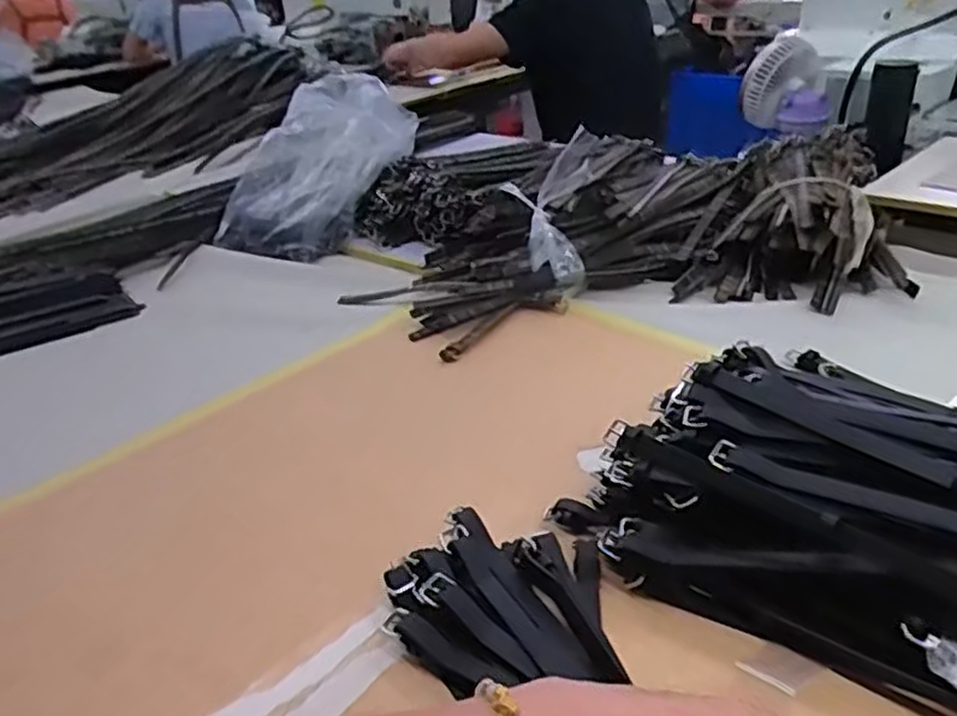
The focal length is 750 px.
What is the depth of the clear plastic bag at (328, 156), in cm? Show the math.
Edge pixels: (378, 78), (255, 254)
Actual span ~ 37.4 cm
Span in pixels = sqrt((378 - 255)**2 + (254 - 78)**2) = 215 px
Distance from the camera = focal length * actual span / span in pixels = 750 * 37.4 / 215 = 130.5 cm
